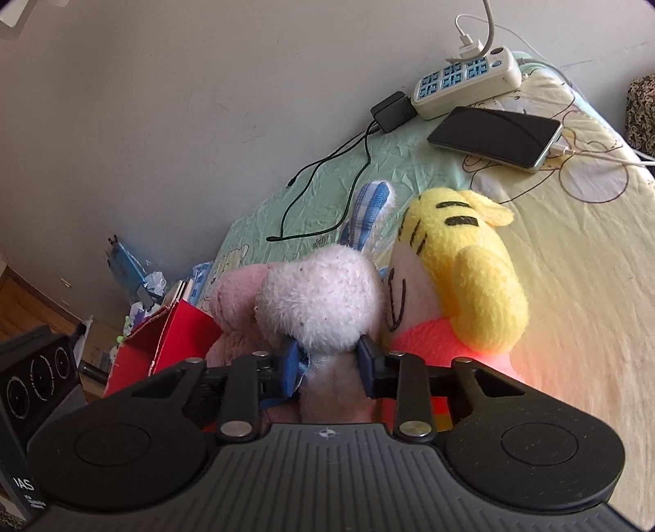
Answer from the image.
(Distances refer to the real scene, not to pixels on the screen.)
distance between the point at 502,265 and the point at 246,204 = 68.1 cm.
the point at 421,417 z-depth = 6.0 cm.
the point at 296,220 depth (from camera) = 50.4 cm.
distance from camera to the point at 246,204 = 71.6 cm.
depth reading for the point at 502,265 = 11.1 cm.
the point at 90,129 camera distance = 55.3 cm.
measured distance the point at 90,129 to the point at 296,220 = 63.7 cm.
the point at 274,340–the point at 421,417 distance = 8.5 cm.
